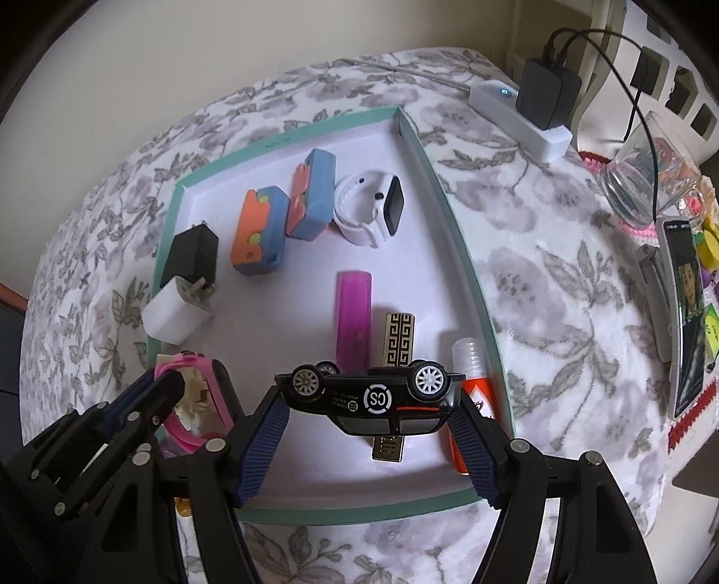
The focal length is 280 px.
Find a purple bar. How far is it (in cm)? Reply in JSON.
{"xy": [353, 285], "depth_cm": 17.1}
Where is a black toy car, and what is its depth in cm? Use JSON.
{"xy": [415, 398], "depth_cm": 9.1}
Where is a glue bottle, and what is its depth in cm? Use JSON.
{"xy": [468, 357], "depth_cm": 14.3}
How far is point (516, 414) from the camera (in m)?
0.146
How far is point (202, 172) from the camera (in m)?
0.215
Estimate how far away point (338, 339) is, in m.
0.165
